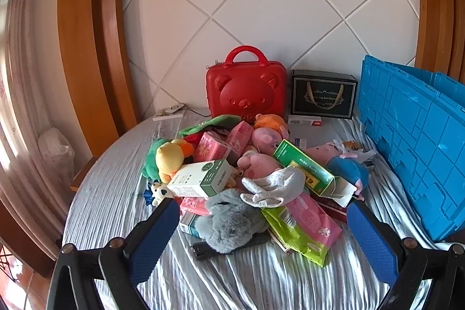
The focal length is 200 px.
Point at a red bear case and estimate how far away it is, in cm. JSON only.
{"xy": [247, 91], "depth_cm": 66.9}
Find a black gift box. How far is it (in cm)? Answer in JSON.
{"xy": [323, 94], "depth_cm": 77.2}
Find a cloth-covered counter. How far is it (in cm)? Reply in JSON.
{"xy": [262, 281], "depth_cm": 30.0}
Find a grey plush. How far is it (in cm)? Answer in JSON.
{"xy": [230, 222], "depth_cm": 32.5}
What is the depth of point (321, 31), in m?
0.764
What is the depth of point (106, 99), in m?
0.722
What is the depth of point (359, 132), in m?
0.703
